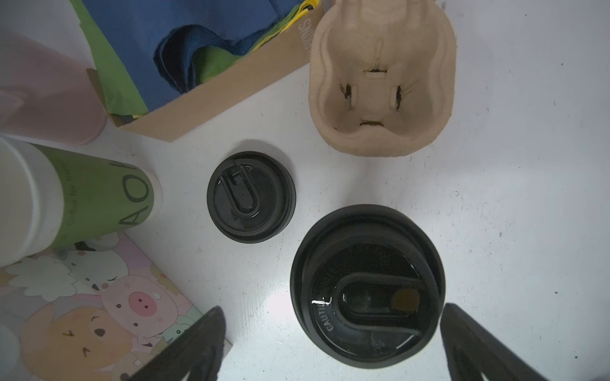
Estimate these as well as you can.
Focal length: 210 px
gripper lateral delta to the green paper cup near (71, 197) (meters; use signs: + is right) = -0.188
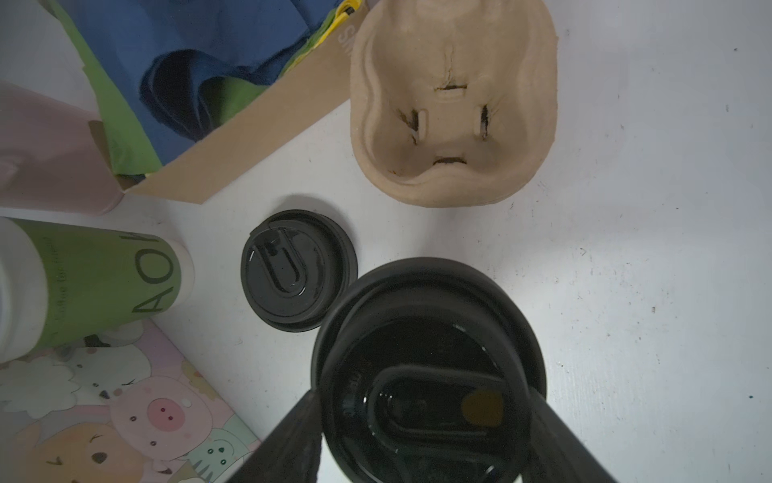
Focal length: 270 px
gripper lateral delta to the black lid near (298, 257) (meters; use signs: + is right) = -0.077
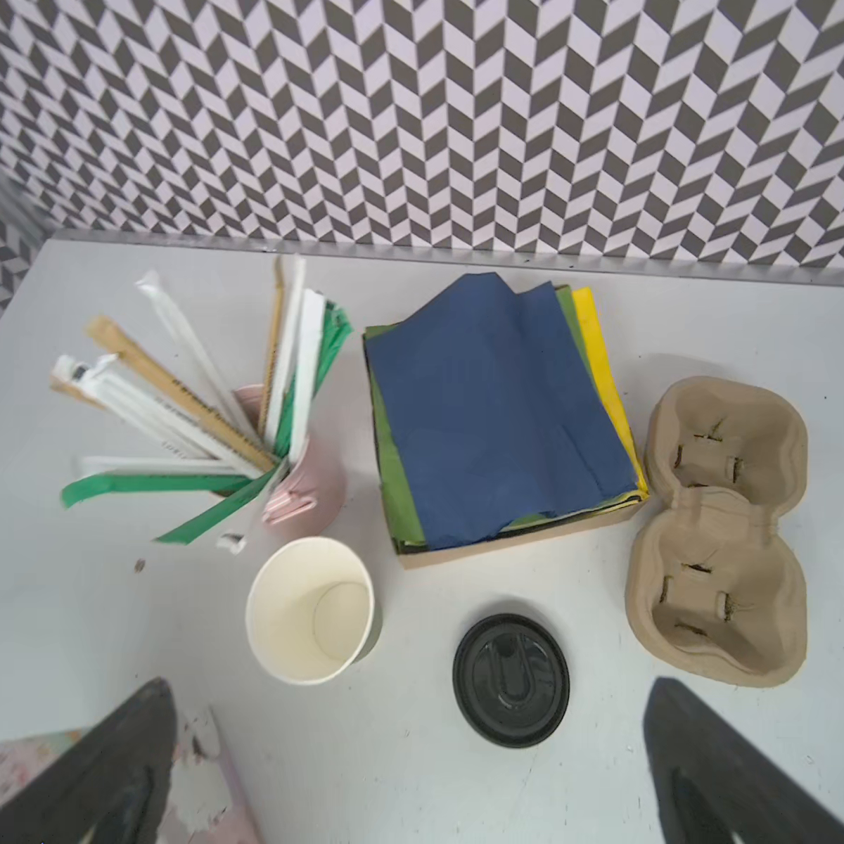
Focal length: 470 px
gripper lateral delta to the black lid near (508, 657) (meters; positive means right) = 0.095
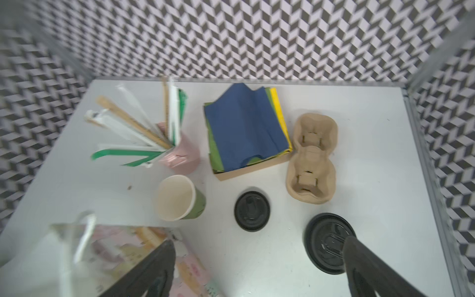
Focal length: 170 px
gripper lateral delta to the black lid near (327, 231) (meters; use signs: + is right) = 0.134
